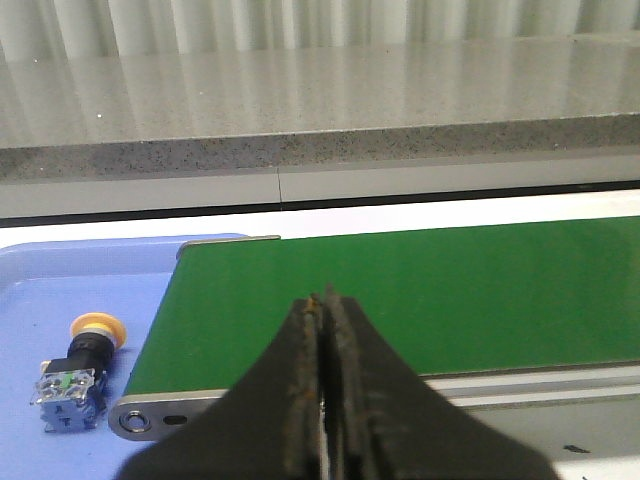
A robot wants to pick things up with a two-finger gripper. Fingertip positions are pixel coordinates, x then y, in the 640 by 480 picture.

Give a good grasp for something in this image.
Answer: [[58, 435], [131, 335]]

